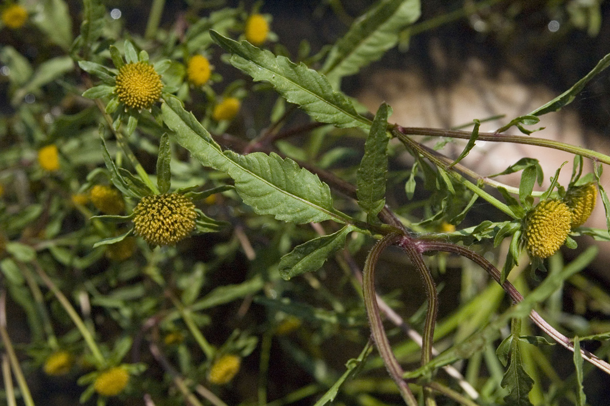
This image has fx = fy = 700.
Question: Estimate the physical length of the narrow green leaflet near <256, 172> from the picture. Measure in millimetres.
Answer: Estimated 51 millimetres.

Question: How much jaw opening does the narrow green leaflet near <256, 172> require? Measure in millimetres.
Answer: About 13 millimetres, judging by the image.

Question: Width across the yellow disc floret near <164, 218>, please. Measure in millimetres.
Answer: I'd say 16 millimetres.

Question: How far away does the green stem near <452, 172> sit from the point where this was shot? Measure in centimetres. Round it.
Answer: 18 centimetres, roughly.

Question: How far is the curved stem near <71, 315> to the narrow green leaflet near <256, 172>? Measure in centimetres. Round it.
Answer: My estimate is 10 centimetres.

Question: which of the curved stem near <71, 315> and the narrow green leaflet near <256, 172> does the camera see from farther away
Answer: The curved stem, by depth.

